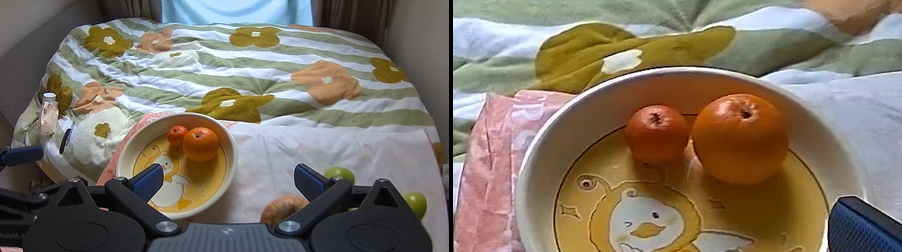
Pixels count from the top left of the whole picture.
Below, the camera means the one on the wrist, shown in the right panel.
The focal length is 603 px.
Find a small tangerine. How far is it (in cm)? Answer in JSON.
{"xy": [656, 133], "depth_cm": 35.7}
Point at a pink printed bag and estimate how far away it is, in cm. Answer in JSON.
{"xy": [482, 234], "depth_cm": 32.1}
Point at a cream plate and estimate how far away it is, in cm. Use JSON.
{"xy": [534, 186], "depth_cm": 33.0}
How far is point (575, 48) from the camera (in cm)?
77.3
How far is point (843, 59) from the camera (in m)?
0.77
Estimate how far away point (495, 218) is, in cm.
33.2
